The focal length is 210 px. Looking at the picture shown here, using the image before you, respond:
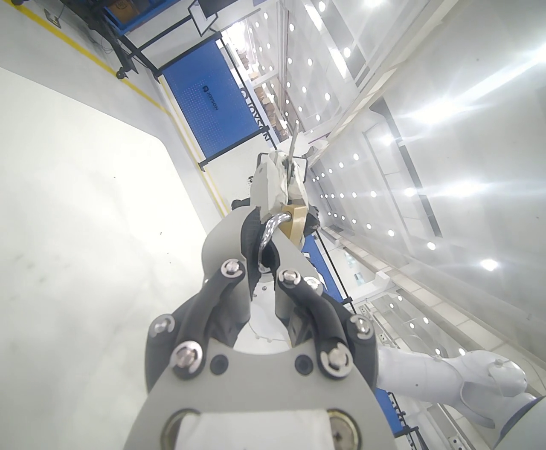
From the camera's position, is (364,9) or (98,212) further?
(364,9)

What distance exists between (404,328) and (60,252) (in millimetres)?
7297

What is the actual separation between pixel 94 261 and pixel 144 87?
2.946 m

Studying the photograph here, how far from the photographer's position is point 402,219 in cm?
514.2

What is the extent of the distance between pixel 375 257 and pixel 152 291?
7460 millimetres

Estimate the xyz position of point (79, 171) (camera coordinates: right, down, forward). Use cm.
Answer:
(-27.5, -7.9, 28.9)

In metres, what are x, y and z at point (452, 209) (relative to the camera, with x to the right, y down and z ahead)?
(3.500, -0.281, 3.638)

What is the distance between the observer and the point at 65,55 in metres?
1.279

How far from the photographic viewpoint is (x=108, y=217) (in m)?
0.307

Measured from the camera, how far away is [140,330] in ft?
0.917

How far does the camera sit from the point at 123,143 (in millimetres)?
419

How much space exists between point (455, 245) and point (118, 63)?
6.035 metres

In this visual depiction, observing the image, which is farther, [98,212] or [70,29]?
[70,29]

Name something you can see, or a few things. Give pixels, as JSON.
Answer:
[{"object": "shackle", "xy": [270, 227]}, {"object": "key", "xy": [293, 141]}, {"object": "lock", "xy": [296, 222]}]

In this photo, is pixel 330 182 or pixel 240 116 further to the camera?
pixel 330 182

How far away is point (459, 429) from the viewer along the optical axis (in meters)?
3.606

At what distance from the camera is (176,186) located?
58.1 centimetres

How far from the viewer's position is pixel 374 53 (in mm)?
3585
